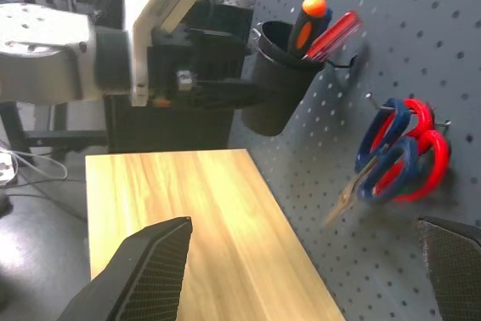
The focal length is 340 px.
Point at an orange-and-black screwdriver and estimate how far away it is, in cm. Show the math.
Location: (304, 32)
Opposite edges: (296, 22), (319, 30)
Size in the image = √((319 - 296)² + (30 - 22)²) = 24 px
Physical size ≈ 2.3 cm
Depth = focal length × physical size / size in the image = 340 × 2.3 / 24 = 32.6 cm
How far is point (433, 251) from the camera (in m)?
0.094
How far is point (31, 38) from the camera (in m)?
0.214
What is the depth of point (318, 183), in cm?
46.0
